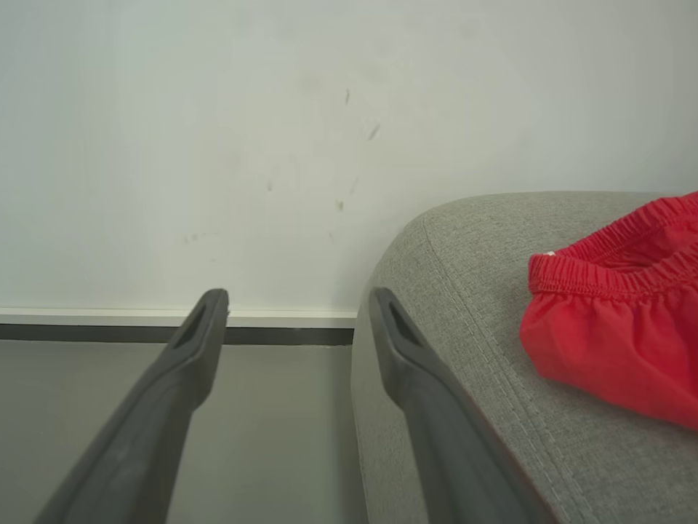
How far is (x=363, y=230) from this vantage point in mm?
473

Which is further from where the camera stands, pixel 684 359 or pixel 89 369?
pixel 89 369

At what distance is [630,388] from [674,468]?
0.029 meters

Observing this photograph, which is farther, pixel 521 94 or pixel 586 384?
pixel 521 94

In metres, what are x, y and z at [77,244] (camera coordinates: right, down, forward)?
(-0.371, -0.025, 0.441)

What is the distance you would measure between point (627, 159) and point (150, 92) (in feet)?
1.813

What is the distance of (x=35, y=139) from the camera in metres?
0.367

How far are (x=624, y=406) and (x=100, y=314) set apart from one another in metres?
0.607

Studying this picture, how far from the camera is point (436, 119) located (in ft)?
1.337

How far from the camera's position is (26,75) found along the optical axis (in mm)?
334

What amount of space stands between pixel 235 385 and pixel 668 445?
48.6 centimetres

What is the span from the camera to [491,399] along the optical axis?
0.169 metres

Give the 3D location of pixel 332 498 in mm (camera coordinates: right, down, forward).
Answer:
(-18, 280, 391)

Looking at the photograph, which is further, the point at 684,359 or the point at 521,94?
the point at 521,94

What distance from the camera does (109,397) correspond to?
0.458 m

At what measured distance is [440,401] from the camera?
74 millimetres

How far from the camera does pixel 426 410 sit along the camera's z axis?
0.073m
